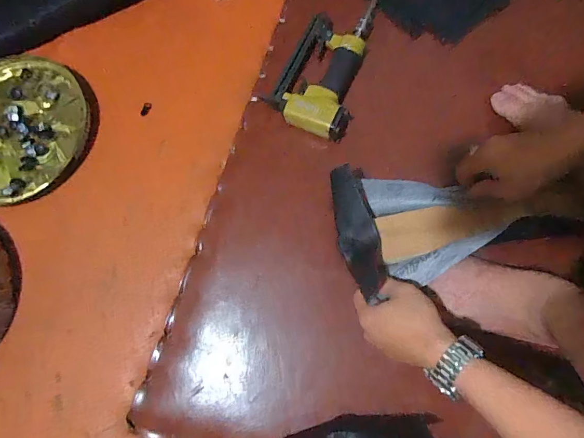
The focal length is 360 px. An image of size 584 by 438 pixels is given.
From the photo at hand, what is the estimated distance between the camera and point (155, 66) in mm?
619

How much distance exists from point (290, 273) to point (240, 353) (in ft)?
0.43

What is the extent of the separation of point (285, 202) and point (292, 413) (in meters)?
0.29

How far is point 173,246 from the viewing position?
1.799 ft

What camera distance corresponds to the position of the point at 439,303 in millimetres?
489

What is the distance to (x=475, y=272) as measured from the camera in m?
0.48

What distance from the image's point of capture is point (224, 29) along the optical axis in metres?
0.64

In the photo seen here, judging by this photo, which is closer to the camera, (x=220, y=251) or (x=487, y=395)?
(x=487, y=395)

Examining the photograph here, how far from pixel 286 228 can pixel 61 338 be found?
35.0cm

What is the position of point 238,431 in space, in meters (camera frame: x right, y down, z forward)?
(-0.071, 0.280, 0.478)

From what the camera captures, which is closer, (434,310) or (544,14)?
(434,310)

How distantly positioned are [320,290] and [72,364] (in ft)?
1.17

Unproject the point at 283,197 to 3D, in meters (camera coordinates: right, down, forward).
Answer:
(-0.013, -0.032, 0.561)

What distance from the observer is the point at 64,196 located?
1.835 ft

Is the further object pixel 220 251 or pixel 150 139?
pixel 150 139

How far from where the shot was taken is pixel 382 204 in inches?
20.03

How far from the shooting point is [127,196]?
56.9cm

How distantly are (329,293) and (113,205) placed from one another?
1.171 ft

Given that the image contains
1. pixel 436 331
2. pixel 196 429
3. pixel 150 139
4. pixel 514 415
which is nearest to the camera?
pixel 514 415

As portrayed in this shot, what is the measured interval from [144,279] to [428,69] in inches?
22.35

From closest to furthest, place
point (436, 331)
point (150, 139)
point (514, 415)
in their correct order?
point (514, 415), point (436, 331), point (150, 139)

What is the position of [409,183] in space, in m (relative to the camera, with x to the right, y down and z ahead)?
(0.165, -0.050, 0.509)

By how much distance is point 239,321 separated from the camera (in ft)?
1.68
